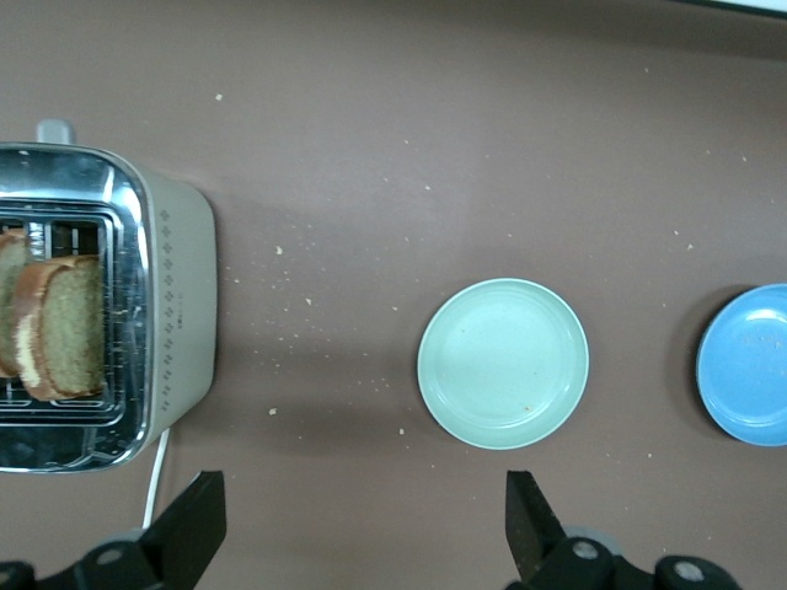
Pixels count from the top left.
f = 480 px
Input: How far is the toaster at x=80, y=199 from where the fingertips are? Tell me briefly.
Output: Straight-line range from the fingertips to the toaster: 0.315 metres.
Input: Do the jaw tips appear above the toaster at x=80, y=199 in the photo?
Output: No.
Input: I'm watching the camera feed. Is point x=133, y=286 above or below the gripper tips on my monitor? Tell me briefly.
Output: In the picture, point x=133, y=286 is above the gripper tips.
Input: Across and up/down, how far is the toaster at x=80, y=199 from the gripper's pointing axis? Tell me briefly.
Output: Go 0.221 metres left and 0.120 metres up.
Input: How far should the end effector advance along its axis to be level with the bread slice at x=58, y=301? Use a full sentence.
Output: Counting only the direction the gripper points, the bread slice at x=58, y=301 is ahead of the jaw tips by 0.170 metres.
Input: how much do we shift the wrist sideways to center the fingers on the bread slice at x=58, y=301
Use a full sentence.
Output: The arm's lateral step to align the jaws with the bread slice at x=58, y=301 is 0.227 metres left.
